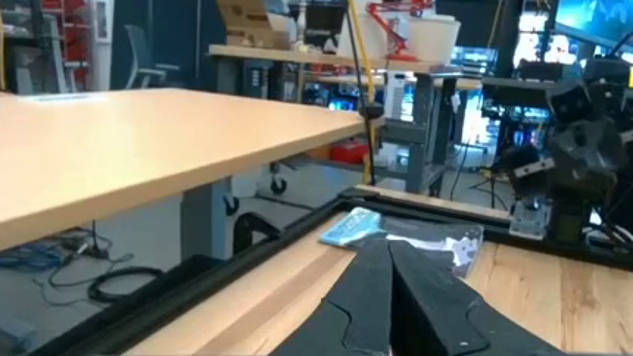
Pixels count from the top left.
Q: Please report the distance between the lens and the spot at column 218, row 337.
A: 47.1 centimetres
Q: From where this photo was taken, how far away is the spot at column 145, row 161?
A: 67.0 centimetres
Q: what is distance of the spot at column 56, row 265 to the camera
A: 215.9 centimetres
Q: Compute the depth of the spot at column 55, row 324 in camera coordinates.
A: 171.1 centimetres
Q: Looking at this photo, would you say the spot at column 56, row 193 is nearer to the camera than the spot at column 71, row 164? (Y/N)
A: Y
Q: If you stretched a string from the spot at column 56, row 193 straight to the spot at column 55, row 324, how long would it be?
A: 143.9 centimetres
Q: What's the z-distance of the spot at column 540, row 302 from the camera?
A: 55.7 centimetres
